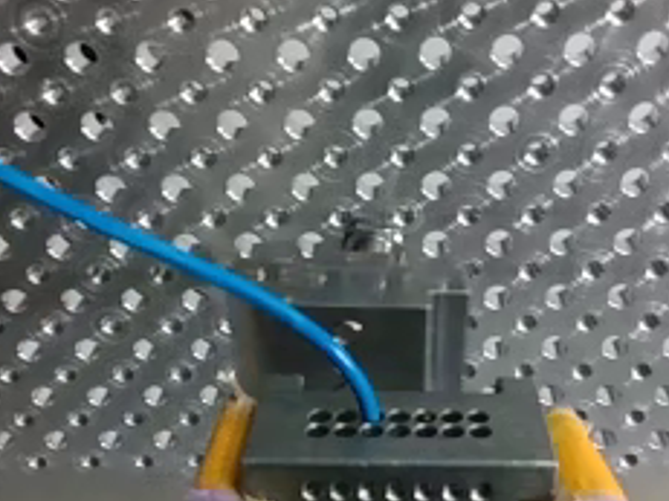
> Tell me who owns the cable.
Can't tell from the photo.
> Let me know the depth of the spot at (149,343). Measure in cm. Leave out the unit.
30.4
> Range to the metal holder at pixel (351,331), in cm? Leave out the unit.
15.2
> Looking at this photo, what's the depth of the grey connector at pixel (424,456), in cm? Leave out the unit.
11.2
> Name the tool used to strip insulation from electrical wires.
A wire stripper.
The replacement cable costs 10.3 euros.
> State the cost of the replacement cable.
The replacement cable costs 10.3 euros.
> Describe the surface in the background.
It is a shiny grey metal surface covered in rows of round holes.
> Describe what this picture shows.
A blue cable runs into one of the holes in a dark grey block, which sits between two yellowish gripper fingers above a metal surface full of holes.
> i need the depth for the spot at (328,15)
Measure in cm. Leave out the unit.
24.5
